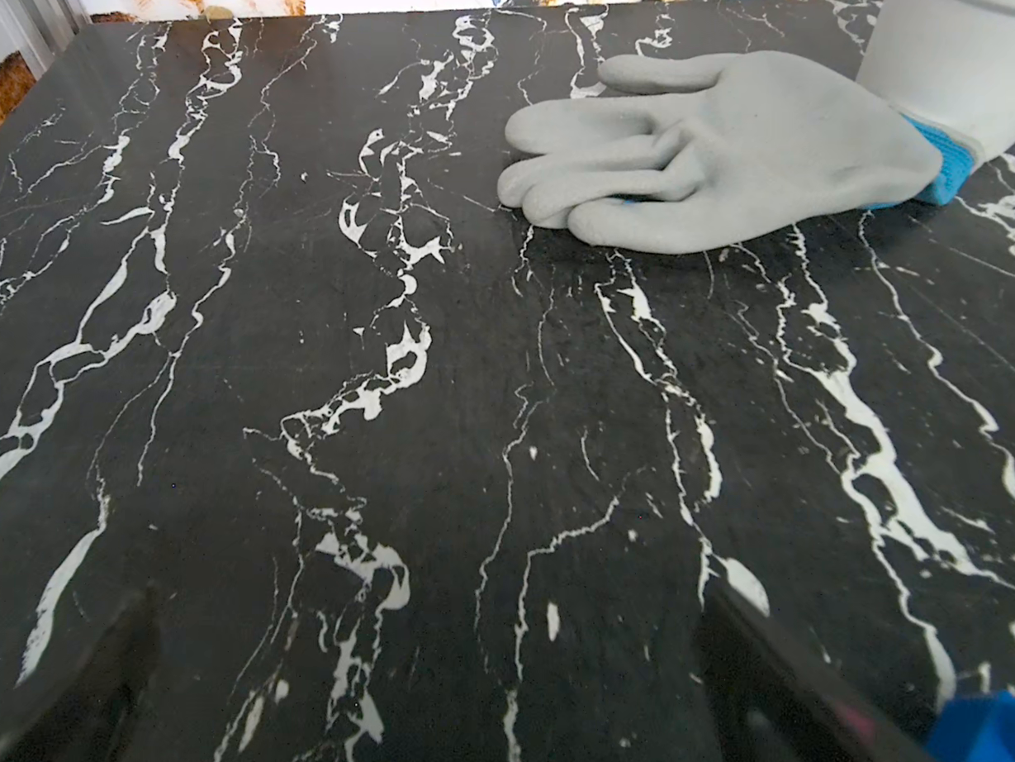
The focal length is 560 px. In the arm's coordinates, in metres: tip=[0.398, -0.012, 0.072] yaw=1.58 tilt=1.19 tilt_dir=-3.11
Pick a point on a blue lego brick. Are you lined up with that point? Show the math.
Blue lego brick: at (1014, 759)
Spot straight below the gripper: (443, 691)
Gap right in the image ≈ 0.119 m
Gap up in the image ≈ -0.014 m
Image right, in the arm's axes = (cos(yaw), sin(yaw)) = (cos(1.58), sin(1.58)) = (-0.009, 1.000)
Image up, in the arm's axes = (-sin(yaw), cos(yaw)) = (-1.000, -0.009)
Move = gap right * image right + gap up * image up = 0.119 * (-0.009, 1.000) + (-0.014) * (-1.000, -0.009) = (0.013, 0.119) m
Goal = tip + move = (0.398, -0.012) + (0.013, 0.119) = (0.411, 0.107) m
Distance to move = sqrt(0.013^2 + 0.119^2) = 0.120 m
Lined up (within 0.02 m)? 0.120 >= 0.02, so no
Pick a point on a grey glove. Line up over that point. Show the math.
Grey glove: at (761, 142)
Spot straight below the gripper: (443, 691)
Gap right in the image ≈ 0.133 m
Gap up in the image ≈ 0.171 m
Image right, in the arm's axes = (cos(yaw), sin(yaw)) = (cos(1.58), sin(1.58)) = (-0.009, 1.000)
Image up, in the arm's axes = (-sin(yaw), cos(yaw)) = (-1.000, -0.009)
Move = gap right * image right + gap up * image up = 0.133 * (-0.009, 1.000) + 0.171 * (-1.000, -0.009) = (-0.172, 0.131) m
Goal = tip + move = (0.398, -0.012) + (-0.172, 0.131) = (0.226, 0.119) m
Distance to move = sqrt((-0.172)^2 + 0.131^2) = 0.216 m
Lined up already (within 0.02 m)? 0.216 >= 0.02, so no
